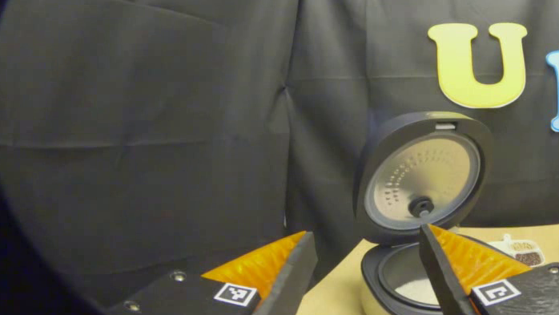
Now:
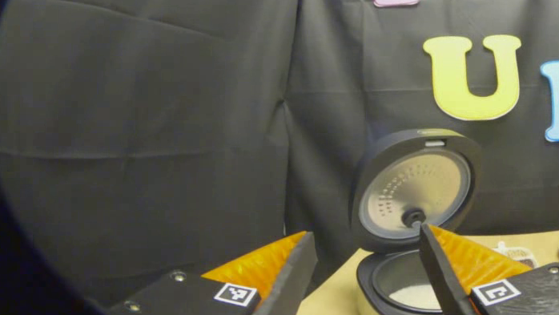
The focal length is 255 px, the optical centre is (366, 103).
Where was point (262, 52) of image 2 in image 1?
[263, 39]
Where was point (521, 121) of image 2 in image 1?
[527, 110]
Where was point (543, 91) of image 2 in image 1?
[549, 81]
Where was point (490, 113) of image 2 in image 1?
[496, 101]
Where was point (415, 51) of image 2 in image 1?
[419, 38]
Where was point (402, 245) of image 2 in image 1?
[408, 236]
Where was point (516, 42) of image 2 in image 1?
[522, 30]
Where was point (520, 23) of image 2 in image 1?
[525, 12]
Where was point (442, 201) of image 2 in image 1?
[450, 189]
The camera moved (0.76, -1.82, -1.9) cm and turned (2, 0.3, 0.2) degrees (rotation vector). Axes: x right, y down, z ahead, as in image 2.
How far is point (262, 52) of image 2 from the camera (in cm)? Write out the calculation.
Same point in image 1: (263, 39)
Lens distortion: too large to triangulate
Depth ≈ 86.7 cm
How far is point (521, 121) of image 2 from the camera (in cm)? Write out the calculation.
Same point in image 1: (527, 110)
Lens distortion: too large to triangulate
Depth ≈ 74.6 cm
